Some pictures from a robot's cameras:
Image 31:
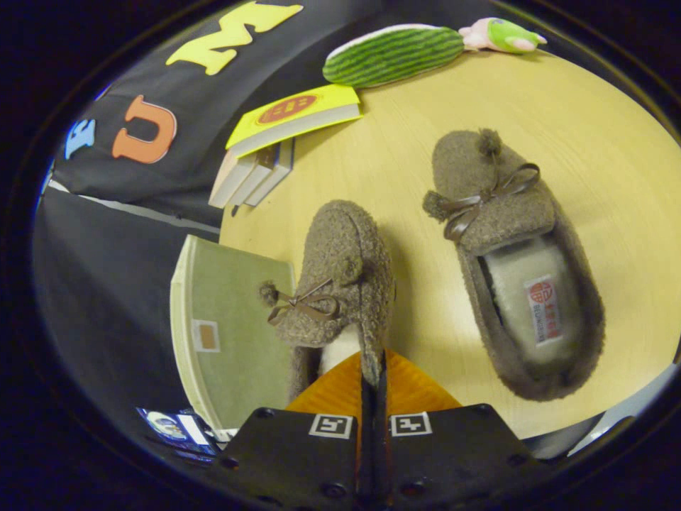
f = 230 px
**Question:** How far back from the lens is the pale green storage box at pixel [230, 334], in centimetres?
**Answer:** 23.5 cm

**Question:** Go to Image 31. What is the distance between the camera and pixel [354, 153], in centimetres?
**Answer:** 33.4 cm

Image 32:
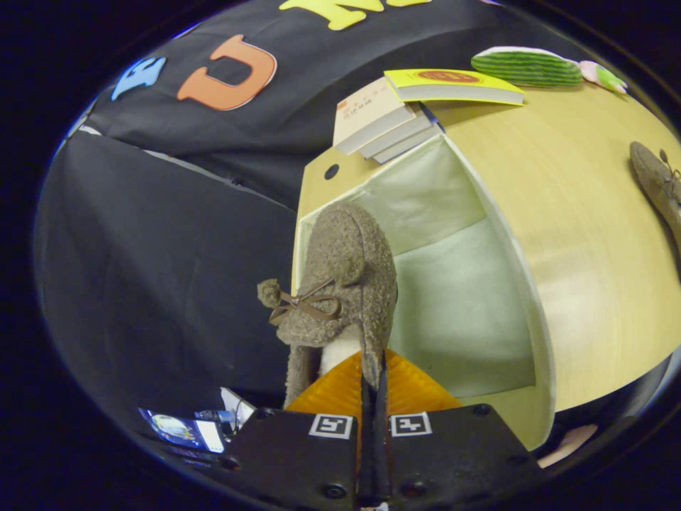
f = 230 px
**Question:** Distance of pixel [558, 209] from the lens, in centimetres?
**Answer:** 19.9 cm

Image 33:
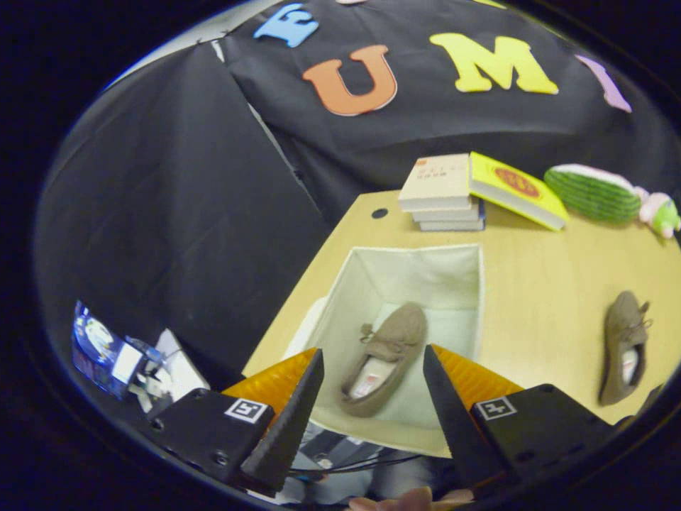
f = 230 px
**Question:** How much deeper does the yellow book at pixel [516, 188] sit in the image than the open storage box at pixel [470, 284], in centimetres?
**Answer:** 9.3 cm

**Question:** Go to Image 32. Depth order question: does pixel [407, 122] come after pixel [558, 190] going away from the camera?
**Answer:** Yes

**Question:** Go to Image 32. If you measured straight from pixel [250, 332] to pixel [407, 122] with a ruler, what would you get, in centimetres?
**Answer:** 90.4 cm

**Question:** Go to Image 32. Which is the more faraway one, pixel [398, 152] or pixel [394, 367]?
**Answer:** Pixel [398, 152]

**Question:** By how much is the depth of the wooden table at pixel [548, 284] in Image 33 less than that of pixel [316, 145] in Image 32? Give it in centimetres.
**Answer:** 45.1 cm

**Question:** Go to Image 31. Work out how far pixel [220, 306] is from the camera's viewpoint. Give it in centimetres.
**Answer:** 24.4 cm

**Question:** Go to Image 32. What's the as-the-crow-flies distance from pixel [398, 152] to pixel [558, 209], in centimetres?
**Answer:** 32.9 cm

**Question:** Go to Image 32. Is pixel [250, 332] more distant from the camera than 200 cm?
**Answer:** No

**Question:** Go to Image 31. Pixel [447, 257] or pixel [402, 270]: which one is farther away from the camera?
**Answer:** Pixel [402, 270]

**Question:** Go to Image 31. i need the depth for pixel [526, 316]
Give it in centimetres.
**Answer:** 13.5 cm

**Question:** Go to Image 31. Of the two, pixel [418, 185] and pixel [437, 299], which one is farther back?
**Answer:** Pixel [418, 185]

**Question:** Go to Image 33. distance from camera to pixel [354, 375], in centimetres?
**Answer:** 33.4 cm

